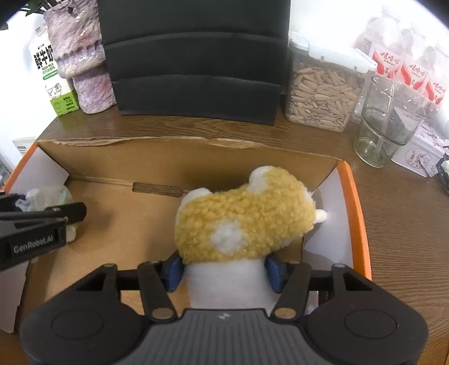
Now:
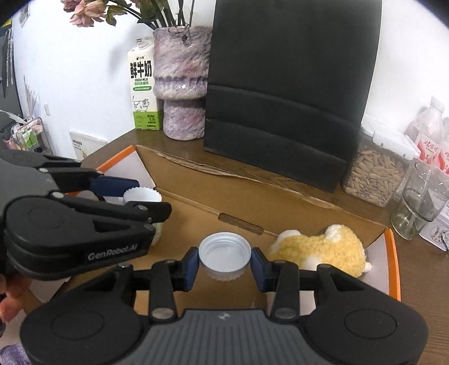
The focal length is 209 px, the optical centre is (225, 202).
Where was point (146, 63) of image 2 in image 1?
[47, 49]
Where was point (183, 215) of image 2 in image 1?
[97, 198]
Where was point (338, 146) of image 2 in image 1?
[265, 68]
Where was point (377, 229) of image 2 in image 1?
[326, 163]
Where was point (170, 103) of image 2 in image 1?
[77, 79]
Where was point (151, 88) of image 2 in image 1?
[57, 71]
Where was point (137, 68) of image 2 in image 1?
[41, 57]
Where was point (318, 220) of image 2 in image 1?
[241, 165]
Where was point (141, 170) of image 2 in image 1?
[50, 163]
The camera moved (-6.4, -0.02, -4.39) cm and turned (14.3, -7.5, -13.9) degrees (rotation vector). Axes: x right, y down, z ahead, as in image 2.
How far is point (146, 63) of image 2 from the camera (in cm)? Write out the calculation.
Match in image 1: (47, 49)
Lens distortion: too large to triangulate
Depth ≈ 35.7 cm
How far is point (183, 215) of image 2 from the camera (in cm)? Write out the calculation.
Match in image 1: (97, 198)
Lens distortion: too large to triangulate
Depth ≈ 26.6 cm
